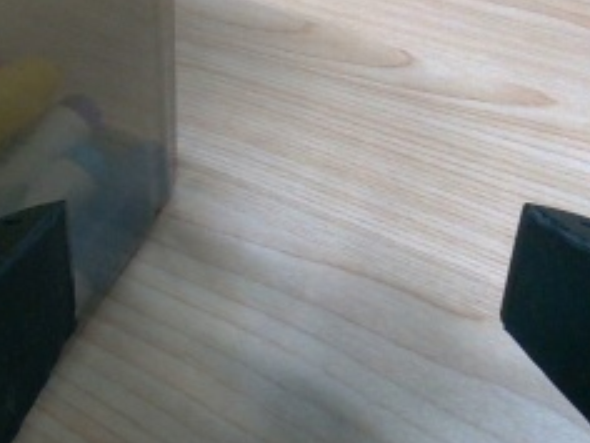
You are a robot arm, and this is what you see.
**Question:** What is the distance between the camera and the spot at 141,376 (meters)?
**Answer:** about 0.135 m

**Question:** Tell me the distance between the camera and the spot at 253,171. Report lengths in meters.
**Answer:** about 0.175 m

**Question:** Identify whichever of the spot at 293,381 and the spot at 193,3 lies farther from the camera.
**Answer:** the spot at 193,3

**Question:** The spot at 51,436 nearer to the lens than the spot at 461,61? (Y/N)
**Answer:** Y

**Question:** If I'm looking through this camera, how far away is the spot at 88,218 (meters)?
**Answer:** about 0.119 m

